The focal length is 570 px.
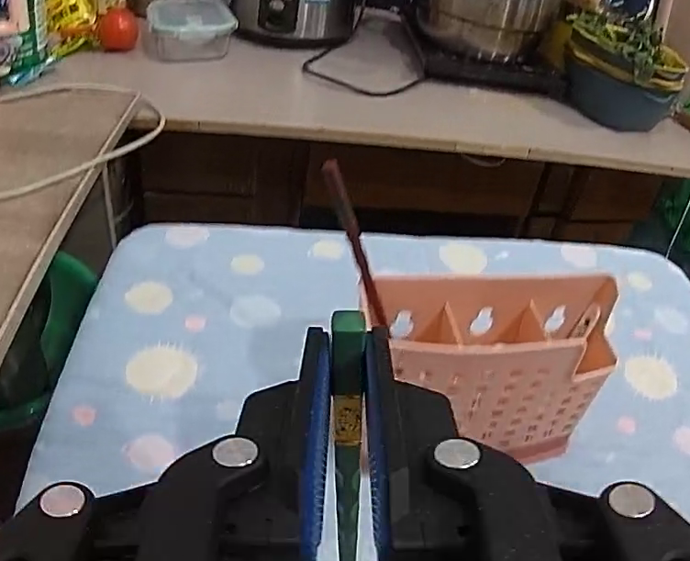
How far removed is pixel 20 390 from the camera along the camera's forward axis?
610mm

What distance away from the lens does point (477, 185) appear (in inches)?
36.93

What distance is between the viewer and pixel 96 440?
390mm

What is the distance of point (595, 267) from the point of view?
62.1 cm

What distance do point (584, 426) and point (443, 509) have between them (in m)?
0.425

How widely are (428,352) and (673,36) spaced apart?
1212 millimetres

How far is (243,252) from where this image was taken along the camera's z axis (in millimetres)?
581

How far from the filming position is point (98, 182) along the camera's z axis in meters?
0.743

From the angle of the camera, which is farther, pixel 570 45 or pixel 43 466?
pixel 570 45

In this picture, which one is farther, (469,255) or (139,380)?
(469,255)

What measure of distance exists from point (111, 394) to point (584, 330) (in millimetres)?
372

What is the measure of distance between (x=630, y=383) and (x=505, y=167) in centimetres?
52.5

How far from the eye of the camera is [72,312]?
0.743m

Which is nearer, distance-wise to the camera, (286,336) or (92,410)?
(92,410)

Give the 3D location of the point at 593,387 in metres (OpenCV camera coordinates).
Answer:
(0.175, 0.080, 0.371)

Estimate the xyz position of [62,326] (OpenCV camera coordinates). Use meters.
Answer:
(-0.399, 0.076, 0.733)

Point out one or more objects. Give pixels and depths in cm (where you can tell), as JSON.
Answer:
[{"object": "green chopstick", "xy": [347, 518]}, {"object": "pink utensil holder", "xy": [491, 381], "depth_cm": 33.8}, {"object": "table", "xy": [198, 409], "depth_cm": 42.9}]

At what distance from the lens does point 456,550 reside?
7.2 centimetres
